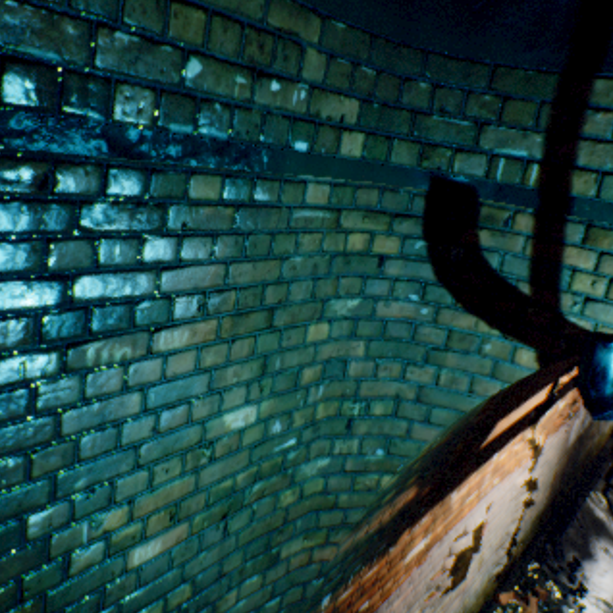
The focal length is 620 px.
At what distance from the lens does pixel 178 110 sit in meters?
1.64

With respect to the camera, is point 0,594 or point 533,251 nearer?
point 0,594

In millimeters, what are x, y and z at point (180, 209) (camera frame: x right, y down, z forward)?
(-365, -287, 1755)

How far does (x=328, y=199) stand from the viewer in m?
2.31

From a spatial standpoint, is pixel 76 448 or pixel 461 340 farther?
pixel 461 340

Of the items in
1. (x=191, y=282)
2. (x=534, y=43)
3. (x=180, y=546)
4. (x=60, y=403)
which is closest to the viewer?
(x=60, y=403)

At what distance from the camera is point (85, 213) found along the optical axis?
1.51 metres

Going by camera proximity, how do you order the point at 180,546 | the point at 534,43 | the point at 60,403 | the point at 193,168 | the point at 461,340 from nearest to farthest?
the point at 60,403 → the point at 193,168 → the point at 180,546 → the point at 534,43 → the point at 461,340

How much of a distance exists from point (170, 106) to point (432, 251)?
1.40m

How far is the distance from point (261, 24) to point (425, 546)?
12.2ft

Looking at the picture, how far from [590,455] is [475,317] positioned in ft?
29.1

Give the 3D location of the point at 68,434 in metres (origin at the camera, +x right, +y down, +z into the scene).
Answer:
(-0.64, 0.34, 1.68)

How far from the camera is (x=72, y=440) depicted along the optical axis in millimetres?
1699

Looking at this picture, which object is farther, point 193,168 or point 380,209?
point 380,209

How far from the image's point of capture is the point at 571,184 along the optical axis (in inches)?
95.5

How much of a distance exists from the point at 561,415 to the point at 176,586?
574 centimetres

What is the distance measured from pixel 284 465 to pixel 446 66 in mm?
1755

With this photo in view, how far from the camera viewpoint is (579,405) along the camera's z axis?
26.0 feet

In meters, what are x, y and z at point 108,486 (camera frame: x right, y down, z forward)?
(-0.59, 0.53, 1.86)

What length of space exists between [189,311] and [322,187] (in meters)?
0.71

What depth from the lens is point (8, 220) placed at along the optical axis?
1362 mm

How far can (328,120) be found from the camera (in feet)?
7.15

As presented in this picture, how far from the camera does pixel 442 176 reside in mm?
2541
